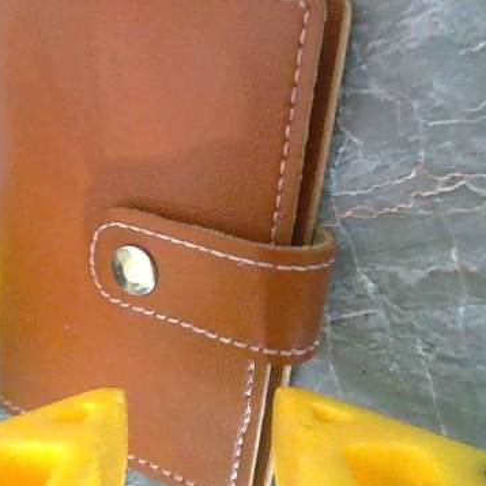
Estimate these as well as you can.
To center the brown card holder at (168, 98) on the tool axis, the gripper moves 0.006 m left and 0.050 m up.
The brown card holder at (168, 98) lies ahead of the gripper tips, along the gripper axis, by 0.023 m.
